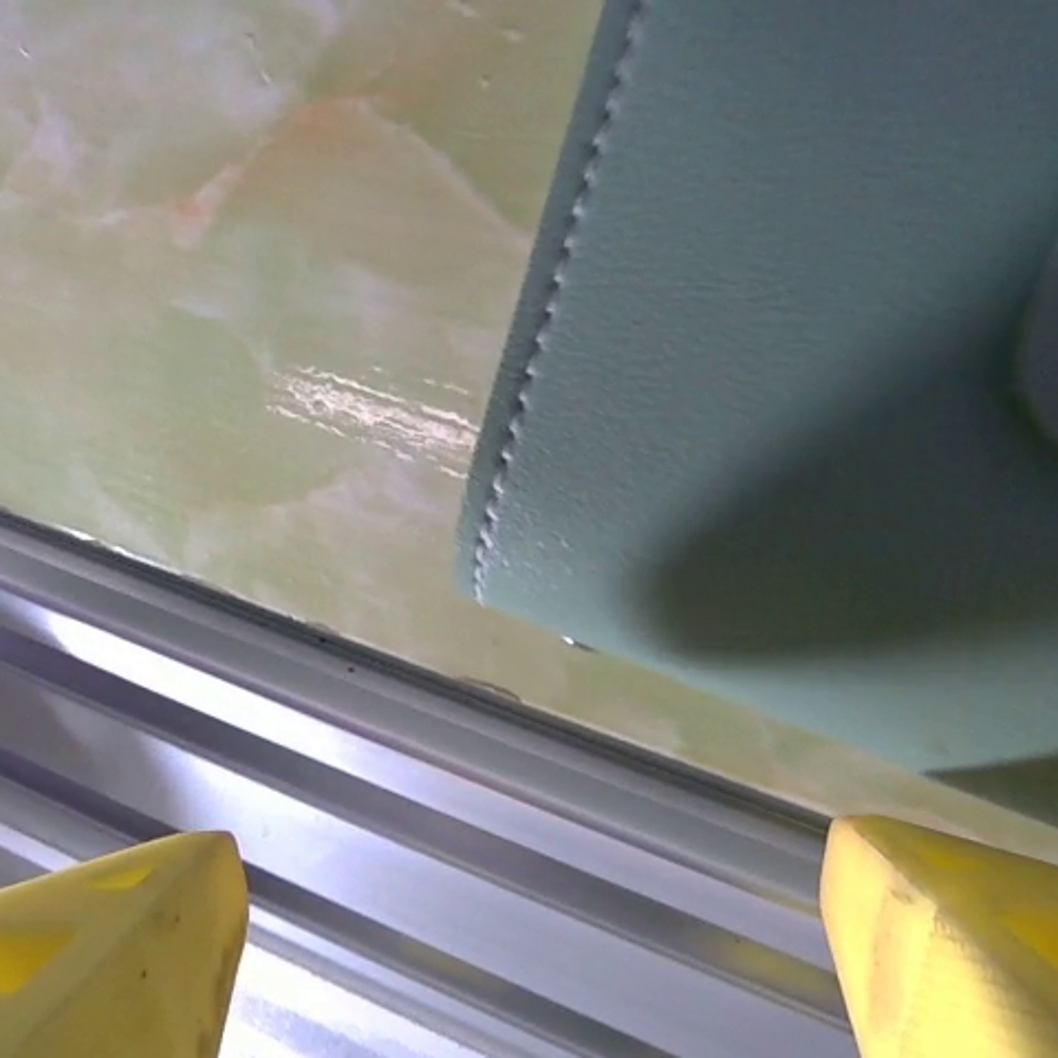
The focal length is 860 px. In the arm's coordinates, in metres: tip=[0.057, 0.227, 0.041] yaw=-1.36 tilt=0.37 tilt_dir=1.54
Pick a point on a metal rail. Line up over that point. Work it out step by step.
Metal rail: at (358, 772)
Where the gripper would land: (609, 719)
Gap right in the picture ≈ -0.043 m
Gap up in the picture ≈ -0.019 m
Picture right, in the arm's axes = (cos(yaw), sin(yaw)) = (cos(-1.36), sin(-1.36)) = (0.209, -0.978)
Picture up, in the arm's axes = (-sin(yaw), cos(yaw)) = (0.978, 0.209)
Move = gap right · picture right + gap up · picture up = -0.043 · (0.209, -0.978) + (-0.019) · (0.978, 0.209) = (-0.028, 0.038) m
New position = tip + move = (0.057, 0.227) + (-0.028, 0.038) = (0.029, 0.265) m
Length of the move = √((-0.028)² + 0.038²) = 0.047 m
Lined up before the move (within 0.02 m)? 0.047 ≥ 0.02, so no
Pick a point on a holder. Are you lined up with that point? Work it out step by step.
Holder: at (799, 331)
Where the gripper would land: (609, 719)
Gap right in the picture ≈ 0.022 m
Gap up in the picture ≈ 0.056 m
Picture right, in the arm's axes = (cos(yaw), sin(yaw)) = (cos(-1.36), sin(-1.36)) = (0.209, -0.978)
Picture up, in the arm's axes = (-sin(yaw), cos(yaw)) = (0.978, 0.209)
Move = gap right · picture right + gap up · picture up = 0.022 · (0.209, -0.978) + 0.056 · (0.978, 0.209) = (0.059, -0.010) m
New position = tip + move = (0.057, 0.227) + (0.059, -0.010) = (0.116, 0.217) m
Length of the move = √(0.059² + (-0.010)²) = 0.060 m
Lined up (within 0.02 m)? 0.060 ≥ 0.02, so no
